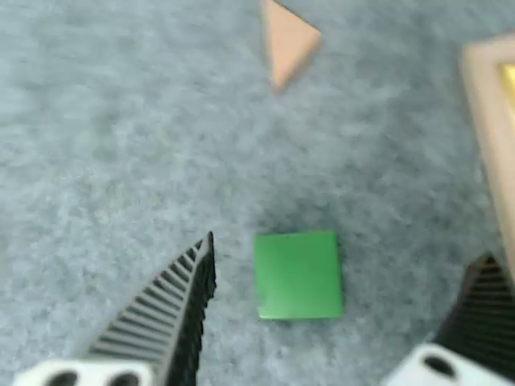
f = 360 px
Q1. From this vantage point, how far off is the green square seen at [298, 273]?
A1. 15.1 cm

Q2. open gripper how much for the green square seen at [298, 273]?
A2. 3.6 cm

